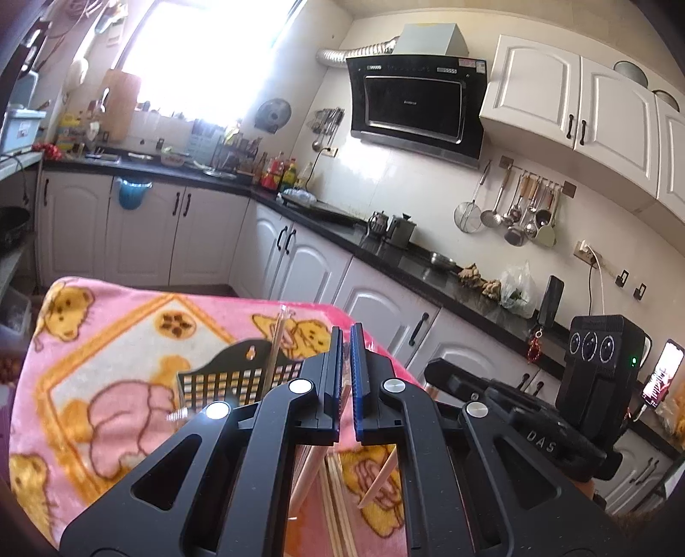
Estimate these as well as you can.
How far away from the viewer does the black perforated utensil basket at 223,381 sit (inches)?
10.4 in.
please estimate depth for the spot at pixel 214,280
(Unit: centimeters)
Around 154.6 cm.
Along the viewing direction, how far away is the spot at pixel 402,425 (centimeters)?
Estimated at 6.6 cm.
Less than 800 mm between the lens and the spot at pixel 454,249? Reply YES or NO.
NO.
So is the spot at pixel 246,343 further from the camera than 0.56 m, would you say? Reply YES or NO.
NO.
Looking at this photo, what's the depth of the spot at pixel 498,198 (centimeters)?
Looks like 112.8 cm.
